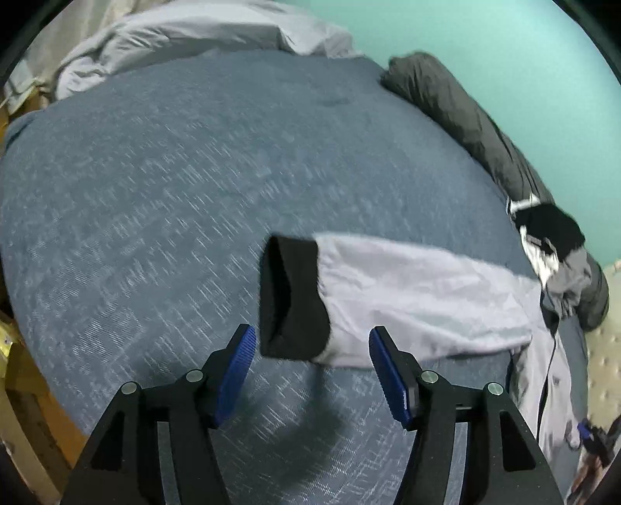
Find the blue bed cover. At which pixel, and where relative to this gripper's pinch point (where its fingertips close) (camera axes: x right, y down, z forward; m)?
(155, 217), offset (-0.123, -0.072, 0.027)

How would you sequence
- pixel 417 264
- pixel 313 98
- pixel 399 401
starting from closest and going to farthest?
pixel 399 401, pixel 417 264, pixel 313 98

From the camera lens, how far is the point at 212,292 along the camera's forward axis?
0.155 m

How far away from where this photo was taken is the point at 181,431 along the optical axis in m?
0.050

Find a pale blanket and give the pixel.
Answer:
(186, 35)

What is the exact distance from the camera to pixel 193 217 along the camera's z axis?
6.72 inches

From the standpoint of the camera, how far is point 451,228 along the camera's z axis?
34.7 centimetres

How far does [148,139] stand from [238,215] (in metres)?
0.143

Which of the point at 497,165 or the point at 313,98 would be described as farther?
the point at 497,165

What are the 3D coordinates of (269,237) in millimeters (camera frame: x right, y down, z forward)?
(-34, -22, 192)

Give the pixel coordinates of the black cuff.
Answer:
(291, 299)

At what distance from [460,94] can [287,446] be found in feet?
3.620

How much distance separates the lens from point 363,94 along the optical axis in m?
0.496

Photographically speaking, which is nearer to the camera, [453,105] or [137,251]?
[137,251]

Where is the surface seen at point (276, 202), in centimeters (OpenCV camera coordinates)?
(-3.1, -5.7, 21.3)

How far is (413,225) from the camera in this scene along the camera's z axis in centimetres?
29.5

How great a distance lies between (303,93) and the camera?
0.359 metres

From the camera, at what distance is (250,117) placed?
0.858ft

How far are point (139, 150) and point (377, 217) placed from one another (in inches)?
10.73

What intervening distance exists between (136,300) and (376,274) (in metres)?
0.203
